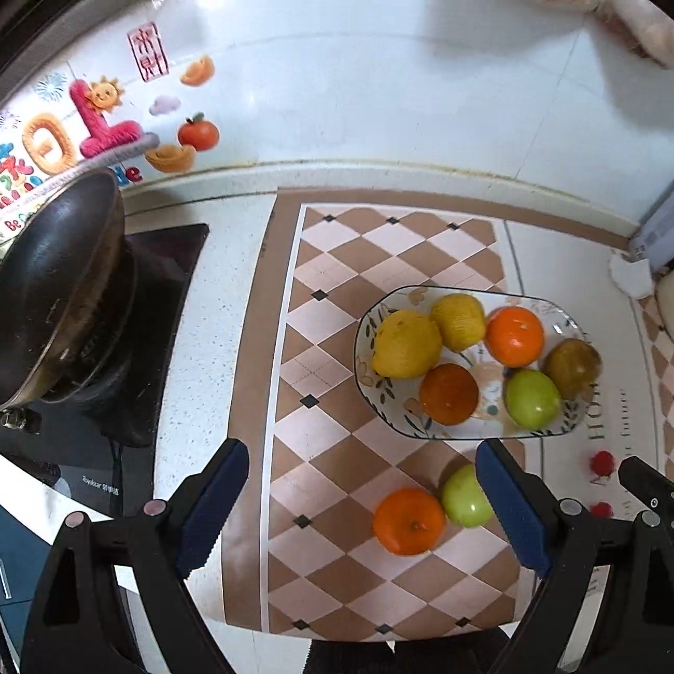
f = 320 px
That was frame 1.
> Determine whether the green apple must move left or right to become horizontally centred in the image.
left
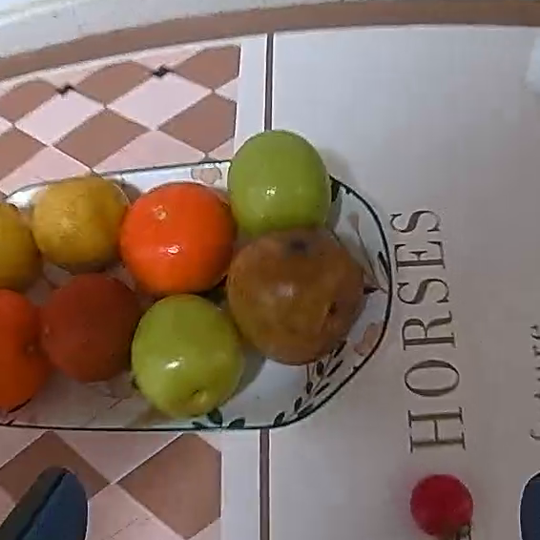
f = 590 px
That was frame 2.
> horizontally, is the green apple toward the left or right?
left
